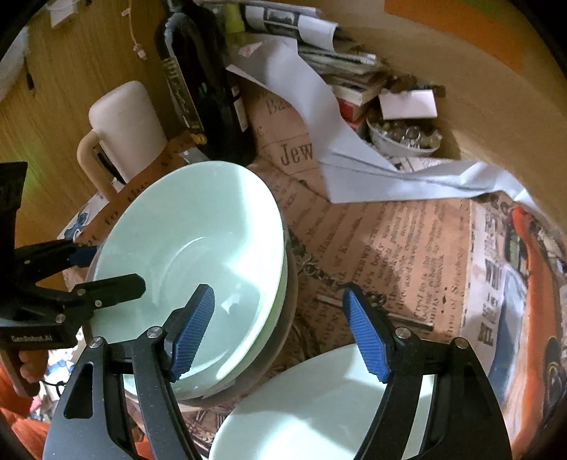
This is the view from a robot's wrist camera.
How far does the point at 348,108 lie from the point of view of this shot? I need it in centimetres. The point at 348,108 sits about 21.5 centimetres away.
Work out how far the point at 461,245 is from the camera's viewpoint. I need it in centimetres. 17.2 centimetres or so.
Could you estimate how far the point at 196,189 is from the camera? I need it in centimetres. Approximately 14.8 centimetres.
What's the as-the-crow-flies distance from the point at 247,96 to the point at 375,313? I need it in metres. Straight line: 0.248 metres.
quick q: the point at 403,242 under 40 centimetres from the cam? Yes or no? Yes
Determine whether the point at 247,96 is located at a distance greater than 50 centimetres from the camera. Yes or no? No
